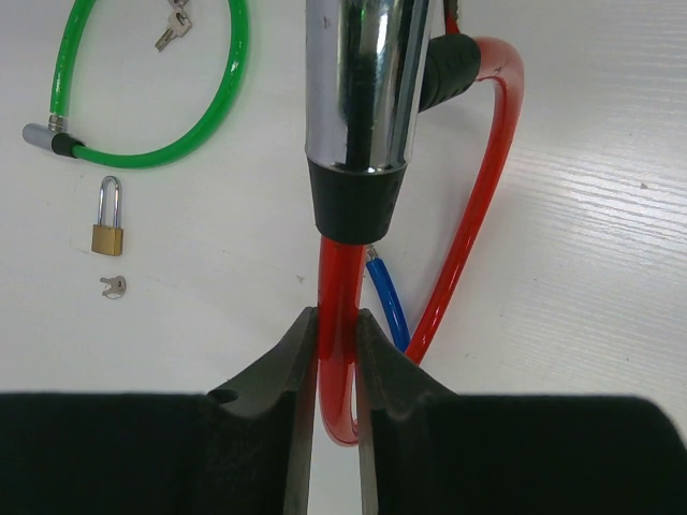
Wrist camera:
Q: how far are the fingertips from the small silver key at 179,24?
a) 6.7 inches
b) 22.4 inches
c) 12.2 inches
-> c
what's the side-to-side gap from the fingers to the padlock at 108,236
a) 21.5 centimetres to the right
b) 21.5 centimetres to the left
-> b
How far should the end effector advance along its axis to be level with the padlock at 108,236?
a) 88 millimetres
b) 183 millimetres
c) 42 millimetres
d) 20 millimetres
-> b
